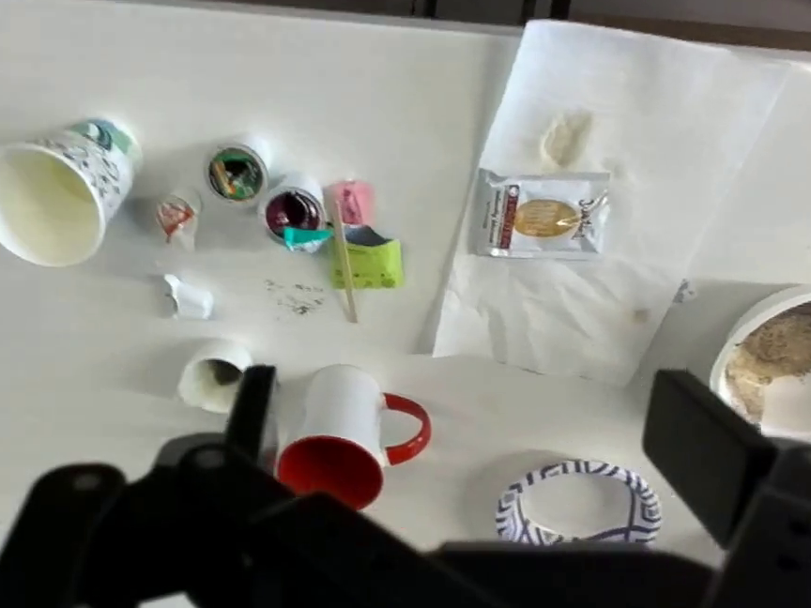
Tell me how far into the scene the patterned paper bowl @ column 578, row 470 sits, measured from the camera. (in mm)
That's 649 mm.

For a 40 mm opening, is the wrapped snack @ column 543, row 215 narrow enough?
No.

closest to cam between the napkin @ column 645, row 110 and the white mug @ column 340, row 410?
Closer: the napkin

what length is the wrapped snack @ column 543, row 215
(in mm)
Roughly 99 mm at its longest.

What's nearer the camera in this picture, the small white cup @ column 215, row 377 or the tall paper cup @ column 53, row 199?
I'd say the tall paper cup.

